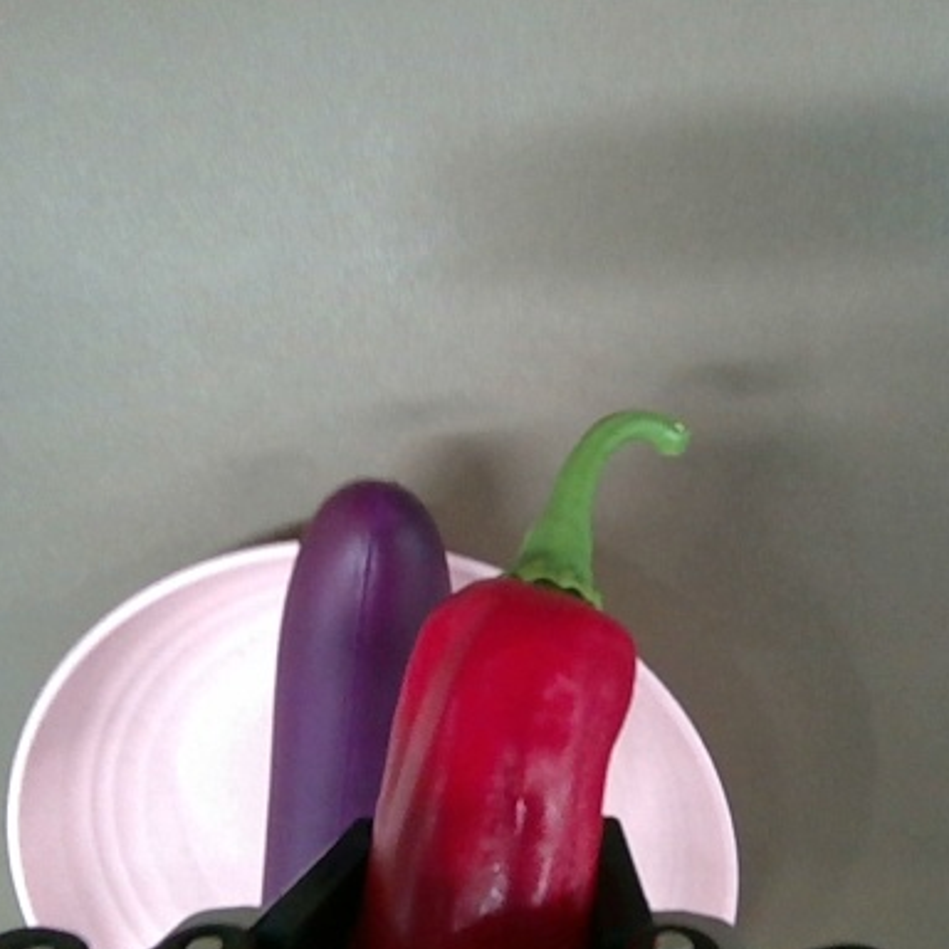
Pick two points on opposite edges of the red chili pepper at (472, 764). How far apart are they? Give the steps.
True span: about 3.0 cm
Endpoints: (389, 751), (604, 785)
Apparent span = sqrt((604 - 389)^2 + (785 - 751)^2) = 218 px
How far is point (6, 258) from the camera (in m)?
0.240
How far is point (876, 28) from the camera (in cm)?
21.5
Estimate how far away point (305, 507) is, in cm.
25.6
